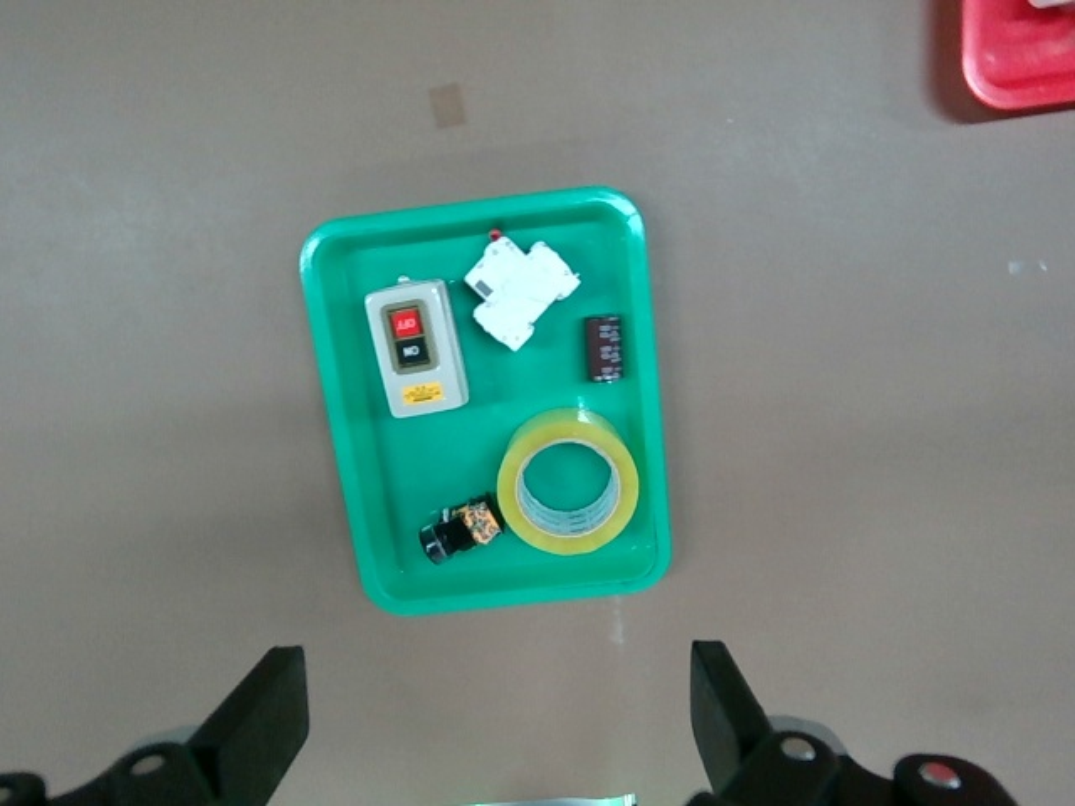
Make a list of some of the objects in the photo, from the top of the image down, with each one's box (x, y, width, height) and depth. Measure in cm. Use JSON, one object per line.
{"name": "red plastic tray", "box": [962, 0, 113, 109], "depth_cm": 47.4}
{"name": "green plastic tray", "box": [301, 188, 371, 427], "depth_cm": 56.0}
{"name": "white circuit breaker", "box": [465, 237, 114, 114], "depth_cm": 48.9}
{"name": "black cylindrical capacitor", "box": [585, 314, 38, 69], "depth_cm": 50.4}
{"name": "yellow tape roll", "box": [497, 408, 143, 148], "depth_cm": 52.2}

